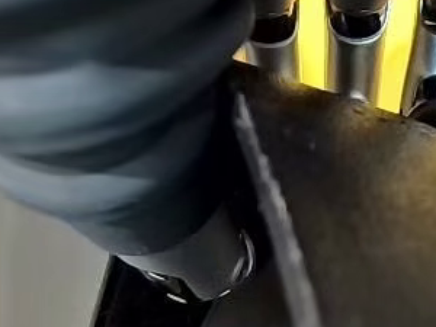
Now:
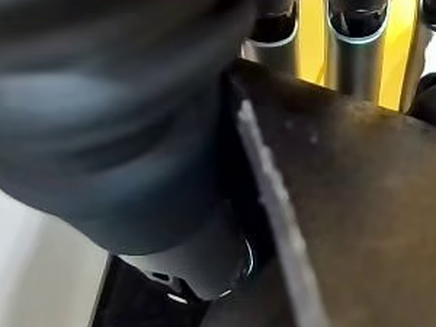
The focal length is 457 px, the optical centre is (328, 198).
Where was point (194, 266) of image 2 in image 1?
on the gripper
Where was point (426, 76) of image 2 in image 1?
on the gripper
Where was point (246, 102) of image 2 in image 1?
on the gripper
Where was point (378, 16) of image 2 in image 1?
on the gripper
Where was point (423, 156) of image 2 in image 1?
on the gripper
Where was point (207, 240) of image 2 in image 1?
on the gripper
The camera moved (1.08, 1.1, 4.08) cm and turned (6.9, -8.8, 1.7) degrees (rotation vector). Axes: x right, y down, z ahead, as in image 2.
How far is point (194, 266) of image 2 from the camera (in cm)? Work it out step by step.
Match in image 1: it moves with the camera, so can't triangulate
Depth by eye ≈ 9.2 cm
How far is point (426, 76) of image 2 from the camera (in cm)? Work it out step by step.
Match in image 1: it moves with the camera, so can't triangulate
Depth by eye ≈ 12.3 cm
